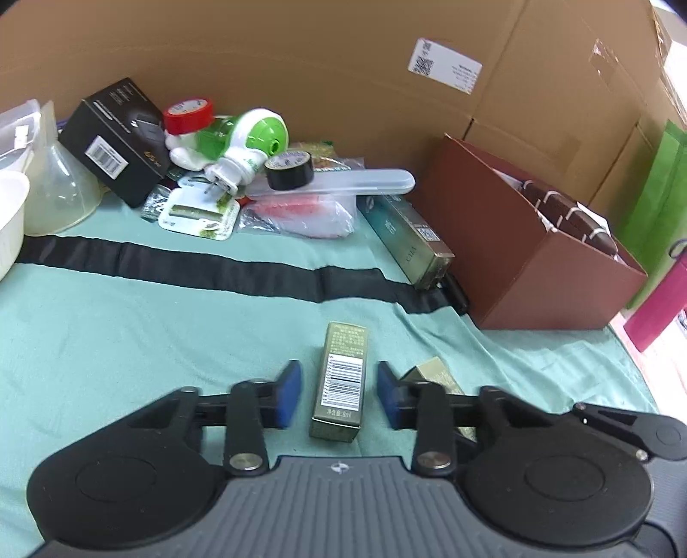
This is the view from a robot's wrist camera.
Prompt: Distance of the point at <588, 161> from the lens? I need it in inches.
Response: From the viewpoint of this photo, the point at <588, 161> is 14in away.

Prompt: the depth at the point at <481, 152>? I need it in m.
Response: In this image, the depth of the point at <481, 152> is roughly 0.32m.

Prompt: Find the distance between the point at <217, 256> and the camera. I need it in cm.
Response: The distance from the camera to the point at <217, 256> is 21cm.

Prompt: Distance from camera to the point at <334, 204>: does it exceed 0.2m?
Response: Yes

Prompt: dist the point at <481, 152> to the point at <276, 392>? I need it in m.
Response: The distance separating the point at <481, 152> and the point at <276, 392> is roughly 0.35m.

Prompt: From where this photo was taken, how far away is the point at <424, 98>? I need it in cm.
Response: In camera coordinates, the point at <424, 98> has a depth of 28cm.

